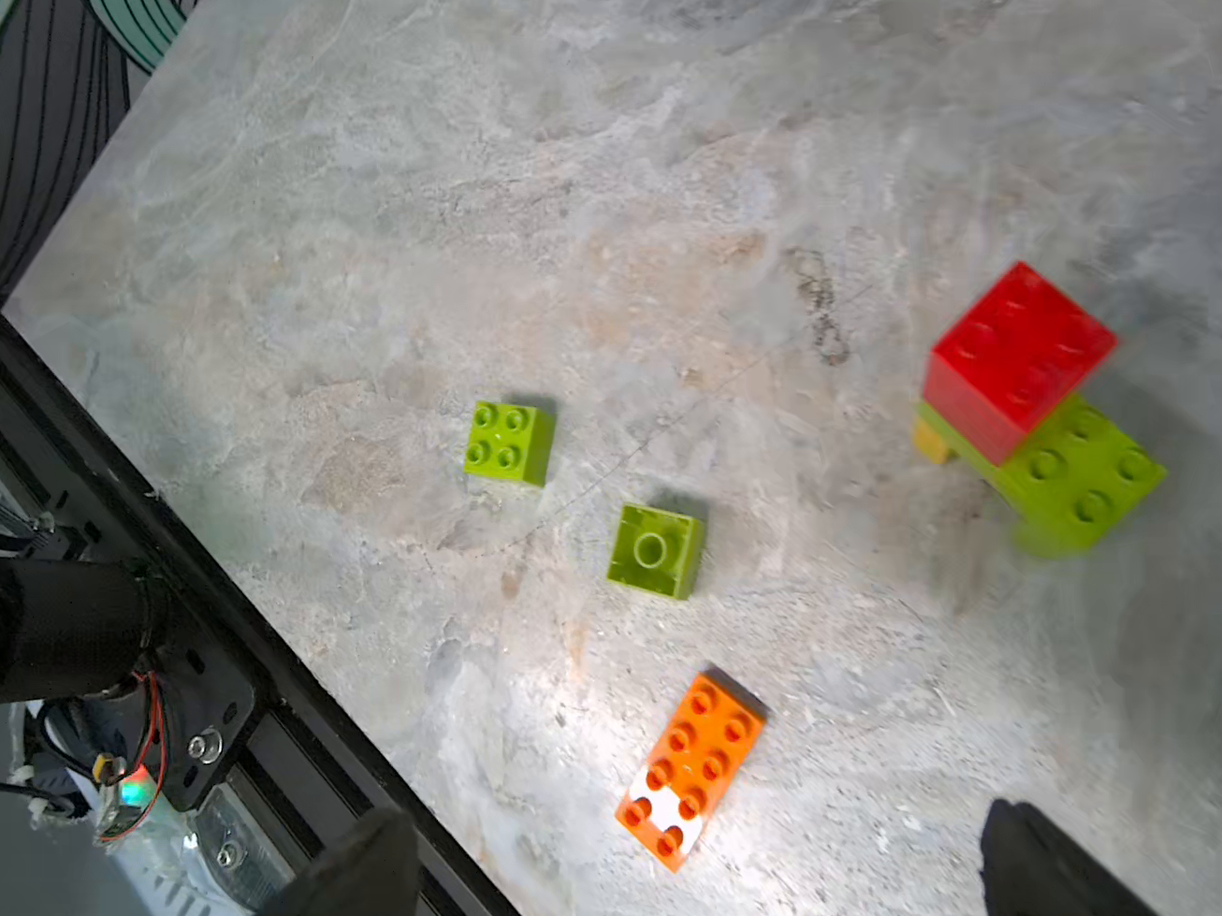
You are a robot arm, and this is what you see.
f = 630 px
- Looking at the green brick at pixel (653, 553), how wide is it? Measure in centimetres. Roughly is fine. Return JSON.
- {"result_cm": 4}
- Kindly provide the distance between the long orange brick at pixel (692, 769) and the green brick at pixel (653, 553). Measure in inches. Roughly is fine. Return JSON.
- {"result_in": 3}
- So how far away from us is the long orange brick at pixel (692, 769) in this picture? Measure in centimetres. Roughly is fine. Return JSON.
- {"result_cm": 25}
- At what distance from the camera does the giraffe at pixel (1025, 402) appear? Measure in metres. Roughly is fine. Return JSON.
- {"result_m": 0.15}
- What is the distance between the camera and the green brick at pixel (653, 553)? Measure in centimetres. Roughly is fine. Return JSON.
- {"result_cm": 26}
